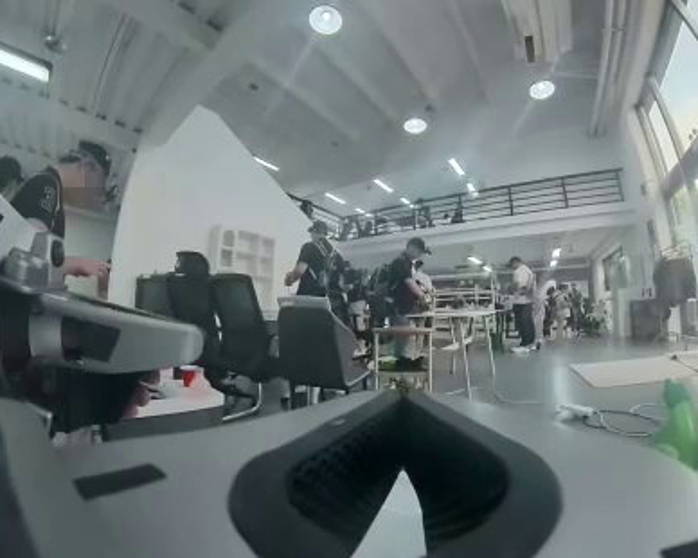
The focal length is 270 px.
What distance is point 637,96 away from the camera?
236.6 centimetres

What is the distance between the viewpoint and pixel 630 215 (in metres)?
3.335

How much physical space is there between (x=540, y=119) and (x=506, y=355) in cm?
531.2

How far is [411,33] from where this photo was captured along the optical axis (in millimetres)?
3936

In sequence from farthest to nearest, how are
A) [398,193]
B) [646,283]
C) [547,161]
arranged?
[398,193] > [547,161] > [646,283]

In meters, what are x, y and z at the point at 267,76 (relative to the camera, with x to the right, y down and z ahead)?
(-2.067, -4.506, 5.305)

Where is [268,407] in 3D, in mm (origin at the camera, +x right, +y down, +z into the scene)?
(-654, 1011, 2098)

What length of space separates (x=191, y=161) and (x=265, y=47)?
336.6 centimetres

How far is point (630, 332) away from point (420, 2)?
724.0 cm

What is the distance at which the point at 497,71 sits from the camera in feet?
13.425

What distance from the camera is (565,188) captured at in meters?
4.344

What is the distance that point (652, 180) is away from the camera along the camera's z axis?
2.534m

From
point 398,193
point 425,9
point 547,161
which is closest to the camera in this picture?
point 425,9

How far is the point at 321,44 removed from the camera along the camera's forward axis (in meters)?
4.517

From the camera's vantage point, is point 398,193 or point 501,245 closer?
point 501,245

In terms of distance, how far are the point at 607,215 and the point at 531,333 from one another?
9.785ft

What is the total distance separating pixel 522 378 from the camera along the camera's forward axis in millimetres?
2414

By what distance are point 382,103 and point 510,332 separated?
6137 millimetres

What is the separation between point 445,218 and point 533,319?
354.5 cm

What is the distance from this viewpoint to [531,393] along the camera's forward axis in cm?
196.1

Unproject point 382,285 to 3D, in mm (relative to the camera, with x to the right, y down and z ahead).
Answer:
(333, 66, 2749)

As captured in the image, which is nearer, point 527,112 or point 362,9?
point 362,9
